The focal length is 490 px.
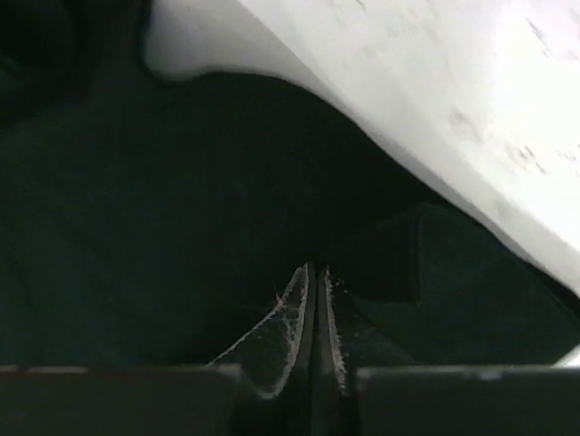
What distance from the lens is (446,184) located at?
161 millimetres

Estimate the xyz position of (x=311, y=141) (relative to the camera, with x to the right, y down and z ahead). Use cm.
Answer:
(0.8, -2.6, 16.8)

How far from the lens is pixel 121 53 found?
16.8cm

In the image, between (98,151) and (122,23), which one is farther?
(98,151)

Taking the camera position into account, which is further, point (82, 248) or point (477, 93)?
point (82, 248)

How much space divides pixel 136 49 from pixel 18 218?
3.92 inches

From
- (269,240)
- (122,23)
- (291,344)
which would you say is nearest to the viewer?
(291,344)

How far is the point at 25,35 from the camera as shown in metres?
0.17

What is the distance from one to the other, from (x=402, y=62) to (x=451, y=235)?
5.9cm

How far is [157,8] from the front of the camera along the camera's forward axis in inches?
6.48

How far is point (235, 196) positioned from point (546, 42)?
11.5cm

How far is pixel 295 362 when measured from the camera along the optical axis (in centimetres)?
8.0

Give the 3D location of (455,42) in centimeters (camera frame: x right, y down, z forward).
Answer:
(4.9, -5.2, 14.2)

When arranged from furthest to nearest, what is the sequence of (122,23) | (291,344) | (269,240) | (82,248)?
(82,248), (269,240), (122,23), (291,344)

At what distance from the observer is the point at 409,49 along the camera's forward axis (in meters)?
0.15

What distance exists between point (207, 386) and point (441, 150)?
0.453ft

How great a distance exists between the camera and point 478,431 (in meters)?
0.03

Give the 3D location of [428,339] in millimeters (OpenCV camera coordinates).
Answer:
(50, 44, 173)

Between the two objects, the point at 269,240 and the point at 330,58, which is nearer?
the point at 330,58

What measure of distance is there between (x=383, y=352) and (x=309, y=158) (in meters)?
0.10

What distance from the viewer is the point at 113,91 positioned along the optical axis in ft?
0.57

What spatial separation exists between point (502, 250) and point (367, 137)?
2.35 inches

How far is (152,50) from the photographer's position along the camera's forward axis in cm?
17.1
